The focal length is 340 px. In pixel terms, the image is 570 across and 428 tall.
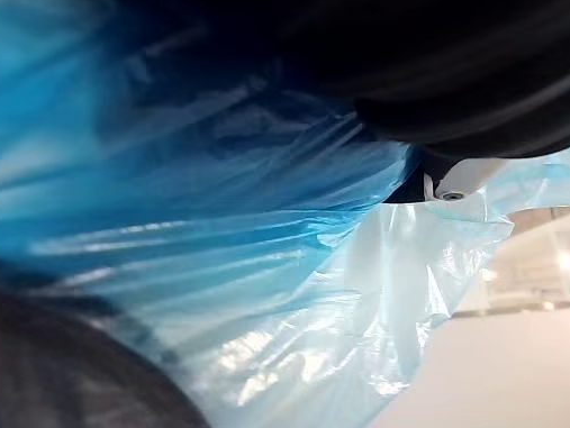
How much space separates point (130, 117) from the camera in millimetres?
64

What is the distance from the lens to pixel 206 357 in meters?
0.092

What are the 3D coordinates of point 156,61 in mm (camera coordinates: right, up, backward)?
(-22, 27, -62)

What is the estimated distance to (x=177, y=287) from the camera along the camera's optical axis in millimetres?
80

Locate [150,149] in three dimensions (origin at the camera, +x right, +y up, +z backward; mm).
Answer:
(-26, 12, -66)

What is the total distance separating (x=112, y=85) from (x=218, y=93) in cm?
1.8

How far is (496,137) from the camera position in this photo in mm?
66

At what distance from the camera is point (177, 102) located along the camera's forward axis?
0.210ft

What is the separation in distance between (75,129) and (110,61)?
0.013m

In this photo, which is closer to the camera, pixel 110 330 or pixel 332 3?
pixel 332 3

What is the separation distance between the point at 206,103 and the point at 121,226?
3.0 cm

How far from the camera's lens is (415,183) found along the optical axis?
3.96 inches

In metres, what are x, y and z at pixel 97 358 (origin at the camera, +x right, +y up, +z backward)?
(-0.041, -0.032, -0.075)

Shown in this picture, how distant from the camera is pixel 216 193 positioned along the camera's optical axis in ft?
0.241

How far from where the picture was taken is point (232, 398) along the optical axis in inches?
4.05

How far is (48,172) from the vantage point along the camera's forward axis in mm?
63

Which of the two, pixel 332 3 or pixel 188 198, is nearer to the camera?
pixel 332 3

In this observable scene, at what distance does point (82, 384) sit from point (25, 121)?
5.4cm
